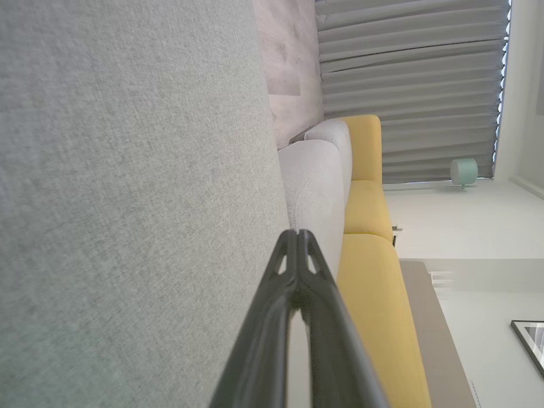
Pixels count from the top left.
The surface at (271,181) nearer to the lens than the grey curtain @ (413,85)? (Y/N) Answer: Y
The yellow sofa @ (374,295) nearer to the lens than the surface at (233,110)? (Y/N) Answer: N
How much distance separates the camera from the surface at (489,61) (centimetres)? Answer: 283.8 centimetres
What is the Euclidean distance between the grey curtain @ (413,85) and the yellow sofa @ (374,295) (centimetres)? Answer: 291.4 centimetres
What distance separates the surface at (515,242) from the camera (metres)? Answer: 1.859 metres
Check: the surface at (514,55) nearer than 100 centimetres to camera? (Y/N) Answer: N
